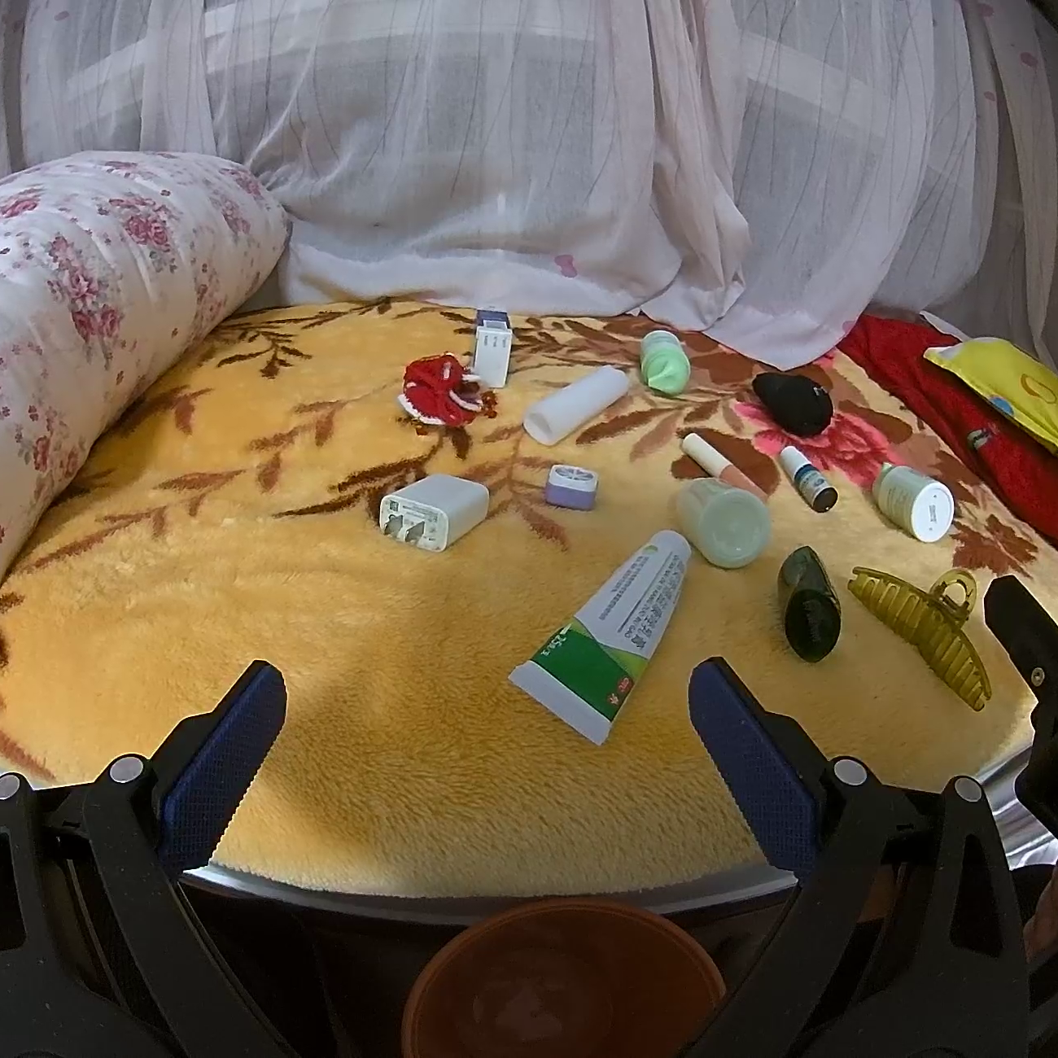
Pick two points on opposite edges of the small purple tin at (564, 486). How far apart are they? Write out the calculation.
Actual size ≈ 3.1 cm
Opposite edges: (545, 483), (597, 492)
Size in pixels = √((597 - 545)² + (492 - 483)²) = 53 px
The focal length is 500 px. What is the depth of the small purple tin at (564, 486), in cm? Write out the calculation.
Depth = focal length × actual size / size in pixels = 500 × 3.1 / 53 = 29.2 cm
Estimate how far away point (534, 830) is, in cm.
14.6
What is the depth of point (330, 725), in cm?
16.5
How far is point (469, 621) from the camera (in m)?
0.203
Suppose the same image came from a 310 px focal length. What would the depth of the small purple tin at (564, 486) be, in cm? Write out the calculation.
Depth = focal length × actual size / size in pixels = 310 × 3.1 / 53 = 18.1 cm
